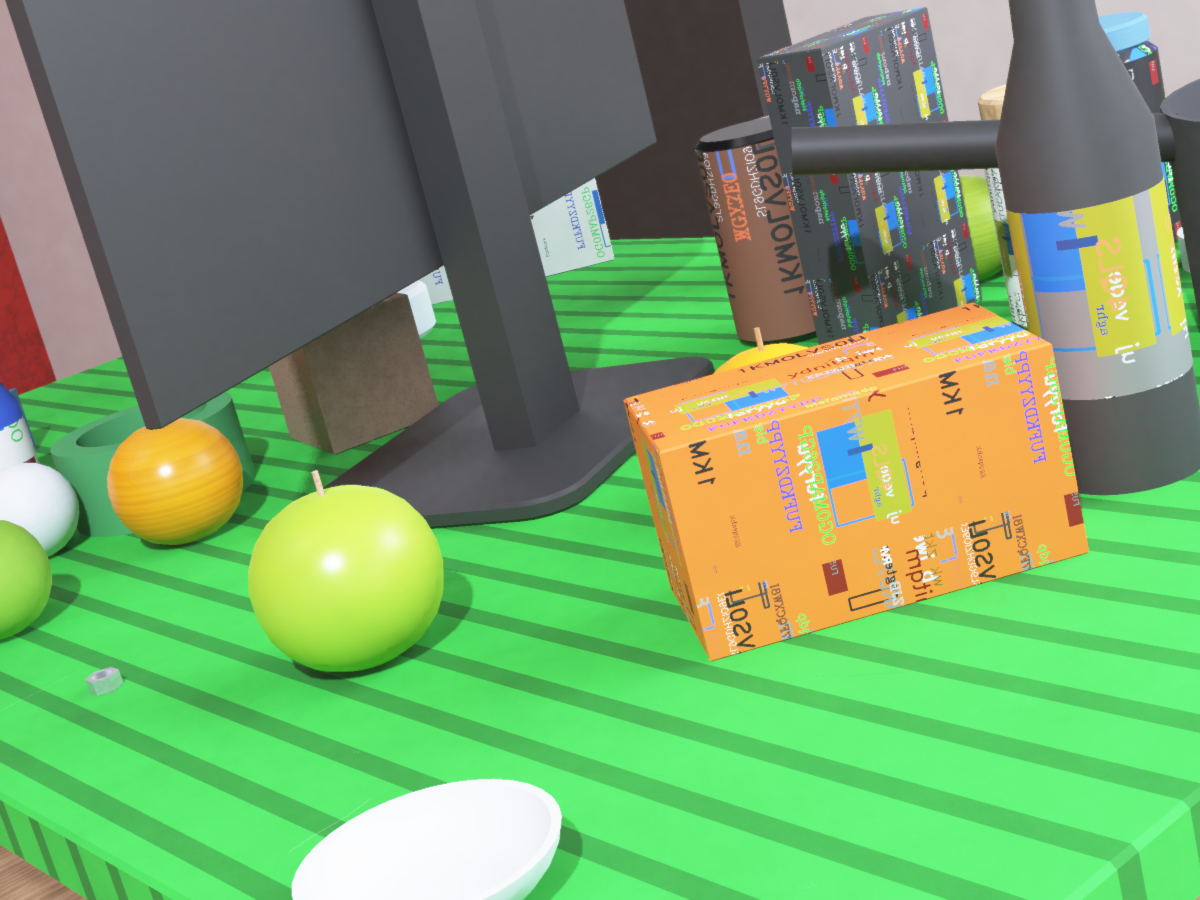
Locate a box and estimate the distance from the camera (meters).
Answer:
(357, 380), 1.074 meters

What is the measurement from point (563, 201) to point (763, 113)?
1115 mm

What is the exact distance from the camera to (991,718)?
575mm

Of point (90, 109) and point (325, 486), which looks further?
point (325, 486)

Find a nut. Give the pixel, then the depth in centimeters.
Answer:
(104, 681), 78.7 centimeters

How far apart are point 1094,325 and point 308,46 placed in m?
0.38

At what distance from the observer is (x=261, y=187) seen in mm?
809

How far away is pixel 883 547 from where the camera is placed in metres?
0.67

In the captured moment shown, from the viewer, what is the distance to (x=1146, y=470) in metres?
0.72

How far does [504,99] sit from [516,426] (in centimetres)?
18.8

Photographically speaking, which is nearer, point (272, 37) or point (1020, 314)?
point (272, 37)

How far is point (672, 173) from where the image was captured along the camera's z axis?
2.65 m

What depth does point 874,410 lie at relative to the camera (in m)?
0.65

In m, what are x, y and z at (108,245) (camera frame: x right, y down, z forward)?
(-0.191, -0.079, 0.720)

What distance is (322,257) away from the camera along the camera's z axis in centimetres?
84.5

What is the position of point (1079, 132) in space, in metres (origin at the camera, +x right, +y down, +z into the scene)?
(0.177, -0.117, 0.683)

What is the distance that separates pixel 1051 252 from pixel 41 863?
0.45 m

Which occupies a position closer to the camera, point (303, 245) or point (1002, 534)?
point (1002, 534)

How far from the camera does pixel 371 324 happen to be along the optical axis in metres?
1.07
